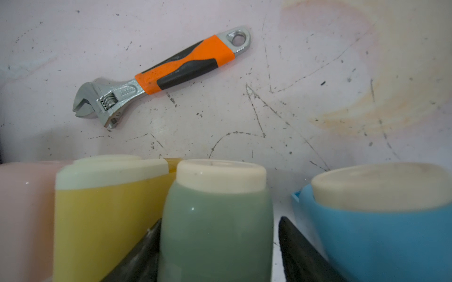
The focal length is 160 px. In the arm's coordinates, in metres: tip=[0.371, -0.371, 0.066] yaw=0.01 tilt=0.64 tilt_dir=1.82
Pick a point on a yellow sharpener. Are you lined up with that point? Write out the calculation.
Yellow sharpener: pixel (102, 214)
Where the gripper would land if lowered vertically: (232, 204)
Gap right in the picture ≈ -0.055 m
Gap up in the picture ≈ 0.012 m, ignoring height (the point only appears below the landing spot because of the viewpoint)
Picture right, in the arm's axes = (cos(yaw), sin(yaw)) = (cos(0.01), sin(0.01)) = (1.000, 0.010)
Picture up, in the arm's axes = (-sin(yaw), cos(yaw)) = (-0.010, 1.000)
Move = gap right × picture right + gap up × picture up = -0.055 × (1.000, 0.010) + 0.012 × (-0.010, 1.000) = (-0.055, 0.011) m
New position = tip + move = (0.371, -0.371) + (-0.055, 0.011) = (0.316, -0.360) m
Distance to move = √((-0.055)² + 0.011²) = 0.056 m
Lined up (within 0.02 m)? 0.056 ≥ 0.02, so no
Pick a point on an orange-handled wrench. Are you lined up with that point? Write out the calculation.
Orange-handled wrench: pixel (159, 73)
Where the gripper would land if lowered vertically: (232, 204)
Gap right in the picture ≈ -0.070 m
Gap up in the picture ≈ 0.117 m
Picture right, in the arm's axes = (cos(yaw), sin(yaw)) = (cos(0.01), sin(0.01)) = (1.000, 0.010)
Picture up, in the arm's axes = (-sin(yaw), cos(yaw)) = (-0.010, 1.000)
Move = gap right × picture right + gap up × picture up = -0.070 × (1.000, 0.010) + 0.117 × (-0.010, 1.000) = (-0.071, 0.116) m
New position = tip + move = (0.371, -0.371) + (-0.071, 0.116) = (0.300, -0.255) m
Distance to move = √((-0.071)² + 0.116²) = 0.136 m
Lined up (within 0.02 m)? 0.136 ≥ 0.02, so no
